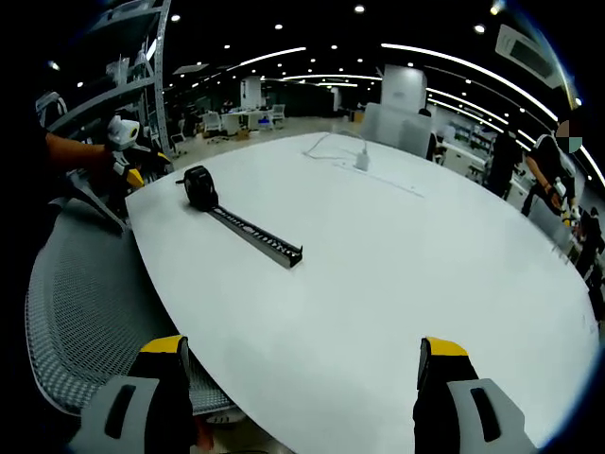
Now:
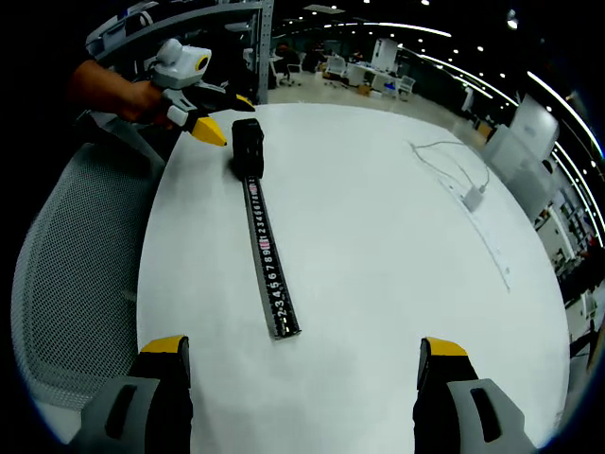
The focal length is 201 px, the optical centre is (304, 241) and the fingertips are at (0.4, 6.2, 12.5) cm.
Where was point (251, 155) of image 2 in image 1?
[208, 189]
